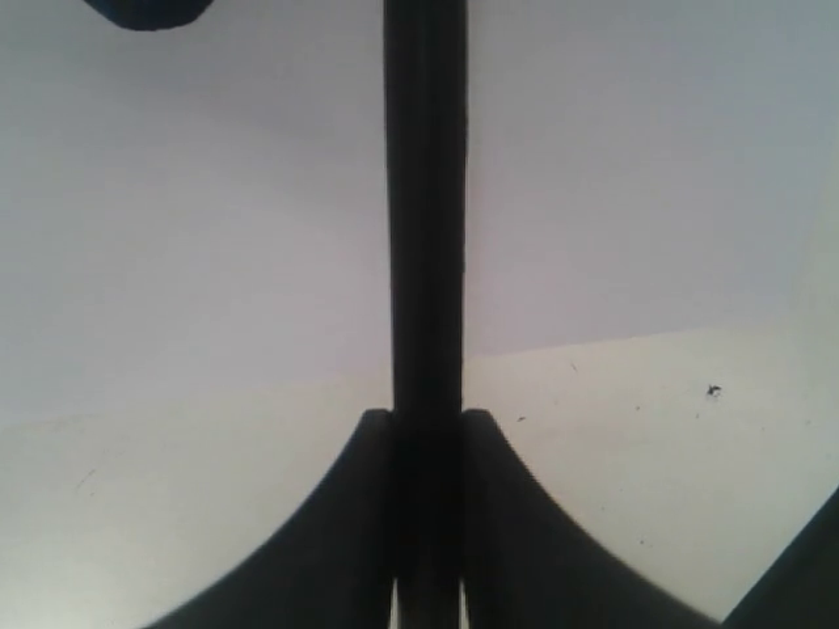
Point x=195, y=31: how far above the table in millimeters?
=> 0
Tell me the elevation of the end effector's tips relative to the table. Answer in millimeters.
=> 50
